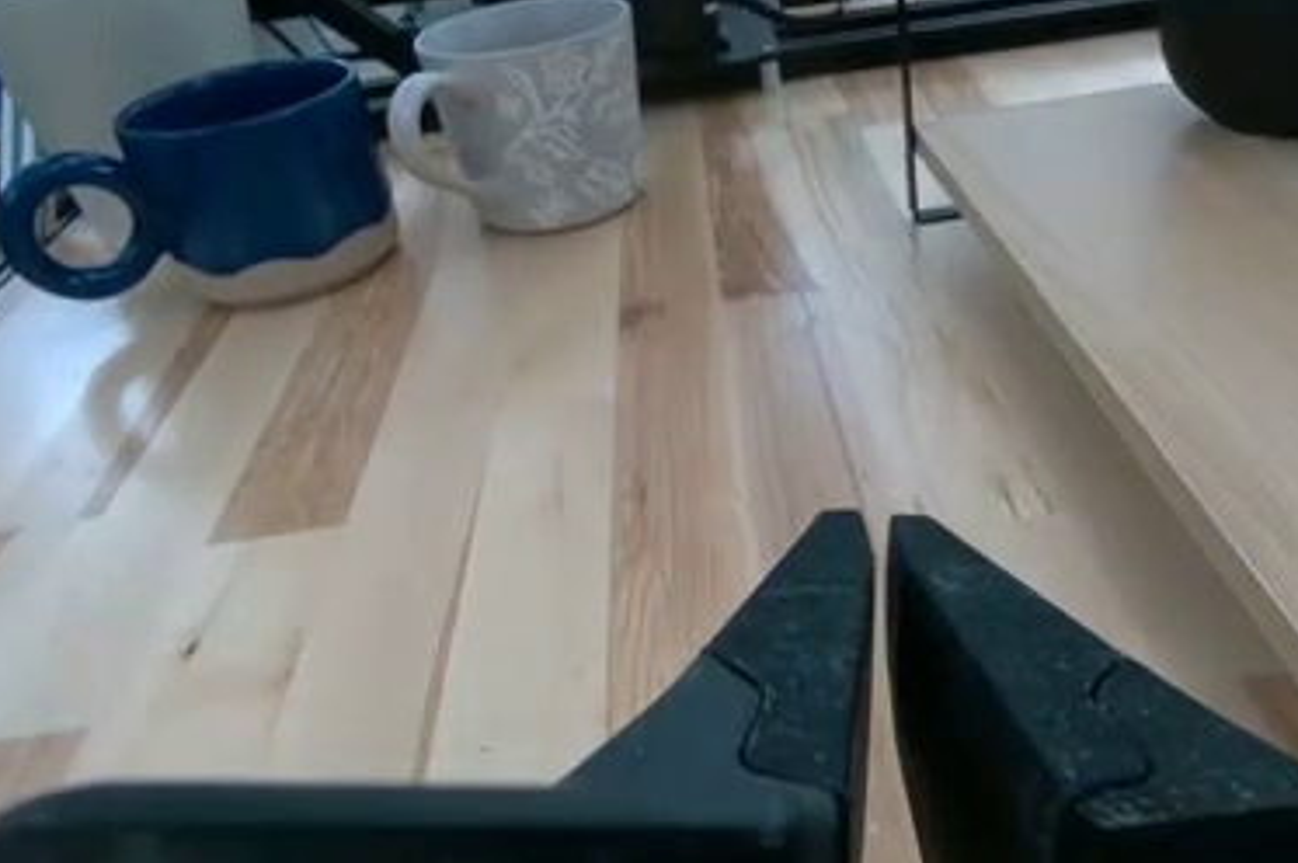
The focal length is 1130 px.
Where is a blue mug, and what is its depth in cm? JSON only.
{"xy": [245, 182], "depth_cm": 50.5}
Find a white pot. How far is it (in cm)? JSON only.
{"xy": [88, 36], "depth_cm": 54.8}
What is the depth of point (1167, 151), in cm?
45.2
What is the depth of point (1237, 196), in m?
0.410
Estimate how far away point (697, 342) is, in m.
0.457
